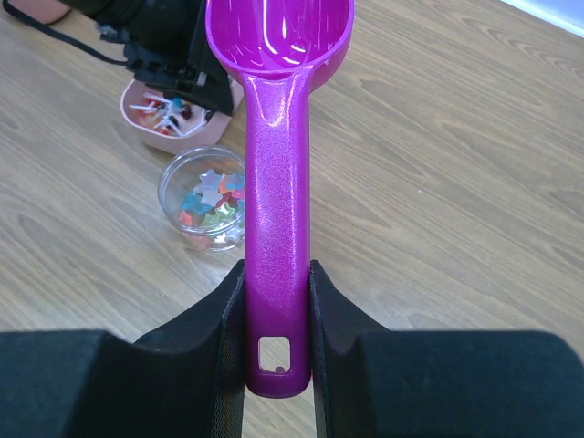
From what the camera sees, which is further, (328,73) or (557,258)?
(557,258)

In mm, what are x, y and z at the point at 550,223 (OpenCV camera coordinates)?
(264, 2, 366)

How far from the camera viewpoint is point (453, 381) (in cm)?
3.1

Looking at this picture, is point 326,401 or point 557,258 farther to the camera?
point 557,258

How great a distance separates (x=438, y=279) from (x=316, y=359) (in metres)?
0.28

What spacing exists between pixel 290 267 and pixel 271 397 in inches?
1.62

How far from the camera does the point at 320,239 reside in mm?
355

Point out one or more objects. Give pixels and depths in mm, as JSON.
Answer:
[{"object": "cup", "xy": [212, 199], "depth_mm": 350}, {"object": "magenta scoop", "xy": [276, 164], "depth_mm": 118}]

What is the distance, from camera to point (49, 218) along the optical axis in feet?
1.18

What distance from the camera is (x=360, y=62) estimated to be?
441mm

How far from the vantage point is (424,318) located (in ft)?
1.08

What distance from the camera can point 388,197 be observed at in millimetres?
374

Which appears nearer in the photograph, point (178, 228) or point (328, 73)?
point (328, 73)

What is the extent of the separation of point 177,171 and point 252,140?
8.95 inches

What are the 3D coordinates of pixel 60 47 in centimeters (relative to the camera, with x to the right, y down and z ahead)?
(-29.2, -21.6, 44.2)

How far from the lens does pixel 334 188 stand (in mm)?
376

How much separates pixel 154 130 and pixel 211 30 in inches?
10.35

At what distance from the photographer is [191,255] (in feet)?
1.14
